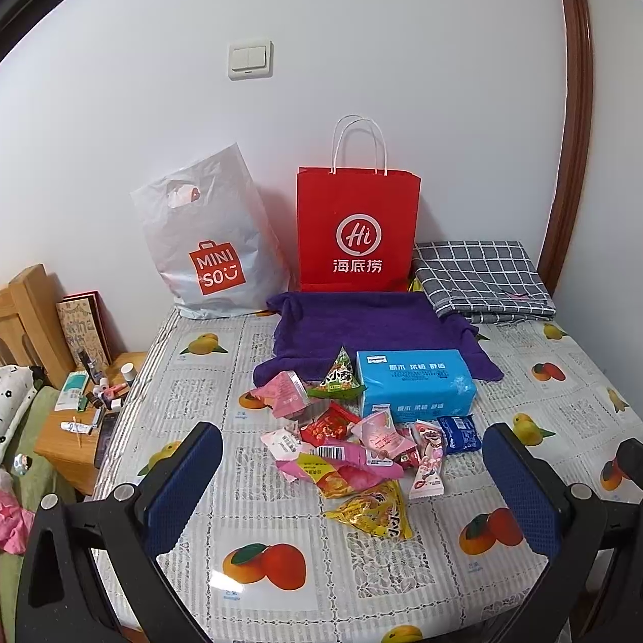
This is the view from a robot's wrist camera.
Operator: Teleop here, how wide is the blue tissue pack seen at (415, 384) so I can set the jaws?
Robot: Around 9.9 centimetres
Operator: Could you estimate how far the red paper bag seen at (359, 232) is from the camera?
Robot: Around 56.3 centimetres
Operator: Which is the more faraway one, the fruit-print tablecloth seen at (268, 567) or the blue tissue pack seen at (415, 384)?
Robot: The blue tissue pack
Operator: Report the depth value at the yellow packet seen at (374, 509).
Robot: Around 27.1 centimetres
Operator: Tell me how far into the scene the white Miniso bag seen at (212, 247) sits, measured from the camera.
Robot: Around 49.8 centimetres
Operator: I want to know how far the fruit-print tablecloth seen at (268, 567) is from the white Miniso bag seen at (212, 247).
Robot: Around 49.3 centimetres
